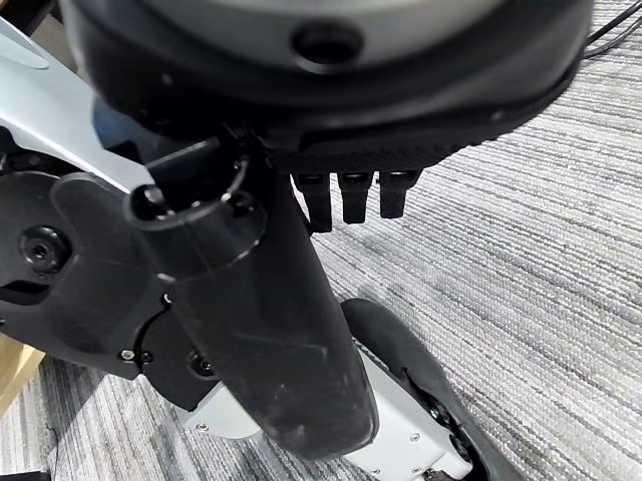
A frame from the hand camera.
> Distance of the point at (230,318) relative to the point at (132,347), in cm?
5.1
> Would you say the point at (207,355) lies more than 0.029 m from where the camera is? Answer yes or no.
yes
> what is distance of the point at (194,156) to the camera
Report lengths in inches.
2.2
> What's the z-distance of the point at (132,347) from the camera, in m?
0.097
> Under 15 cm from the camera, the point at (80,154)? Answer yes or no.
yes
